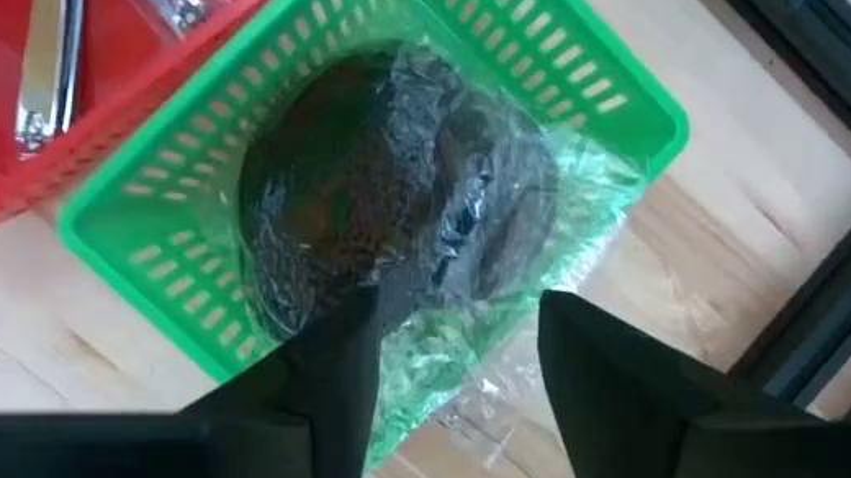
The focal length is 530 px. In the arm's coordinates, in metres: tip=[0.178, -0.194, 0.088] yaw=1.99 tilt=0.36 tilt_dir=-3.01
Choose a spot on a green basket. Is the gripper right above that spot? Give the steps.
Green basket: pixel (606, 82)
Spot straight below the gripper: (433, 279)
Offset right in the image ≈ 0.058 m
Offset up in the image ≈ 0.059 m
Image right, in the arm's axes = (cos(yaw), sin(yaw)) = (cos(1.99), sin(1.99)) = (-0.407, 0.913)
Image up, in the arm's axes = (-sin(yaw), cos(yaw)) = (-0.913, -0.407)
Move = offset right × image right + offset up × image up = 0.058 × (-0.407, 0.913) + 0.059 × (-0.913, -0.407) = (-0.077, 0.029) m
Goal = tip + move = (0.178, -0.194) + (-0.077, 0.029) = (0.101, -0.165) m
Distance to move = √((-0.077)² + 0.029²) = 0.082 m
Lined up (within 0.02 m)? 0.082 ≥ 0.02, so no
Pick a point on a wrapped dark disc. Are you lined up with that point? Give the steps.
Wrapped dark disc: pixel (378, 187)
Spot straight below the gripper: (433, 279)
Offset right in the image ≈ -0.015 m
Offset up in the image ≈ 0.025 m
Image right, in the arm's axes = (cos(yaw), sin(yaw)) = (cos(1.99), sin(1.99)) = (-0.407, 0.913)
Image up, in the arm's axes = (-sin(yaw), cos(yaw)) = (-0.913, -0.407)
Move = offset right × image right + offset up × image up = -0.015 × (-0.407, 0.913) + 0.025 × (-0.913, -0.407) = (-0.017, -0.024) m
Goal = tip + move = (0.178, -0.194) + (-0.017, -0.024) = (0.161, -0.218) m
Distance to move = √((-0.017)² + (-0.024)²) = 0.029 m
Lined up (within 0.02 m)? 0.029 ≥ 0.02, so no
